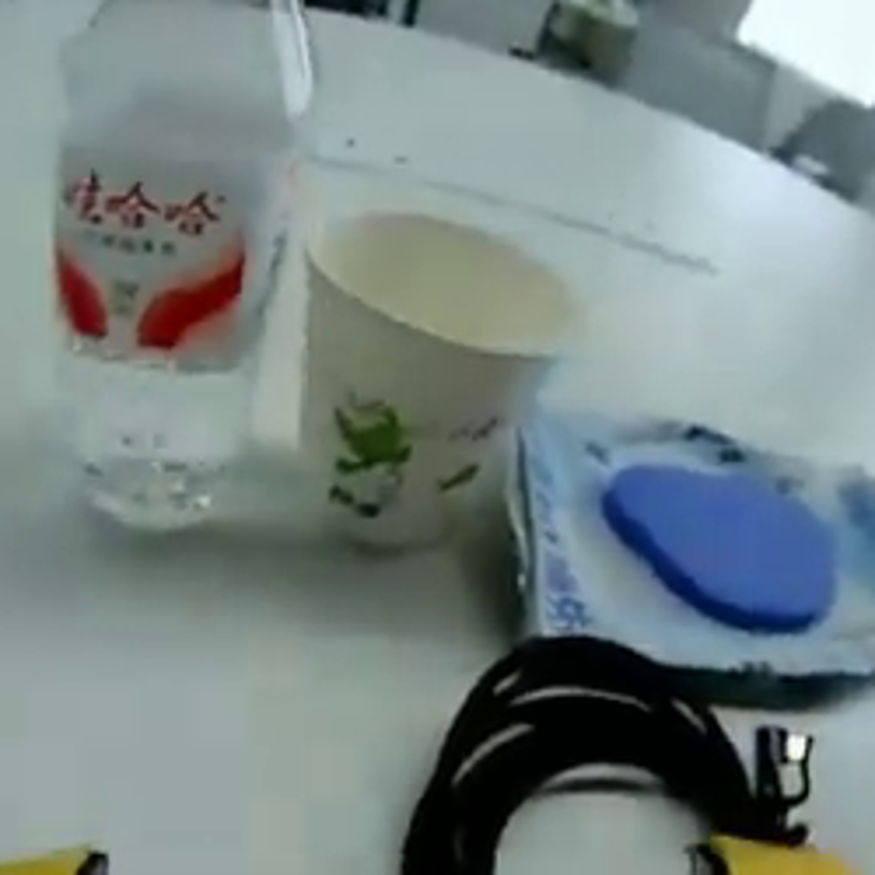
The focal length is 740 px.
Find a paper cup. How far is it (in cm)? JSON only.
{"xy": [411, 414], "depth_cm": 18.0}
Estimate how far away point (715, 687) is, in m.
0.22
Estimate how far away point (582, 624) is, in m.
0.21
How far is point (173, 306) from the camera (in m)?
0.15
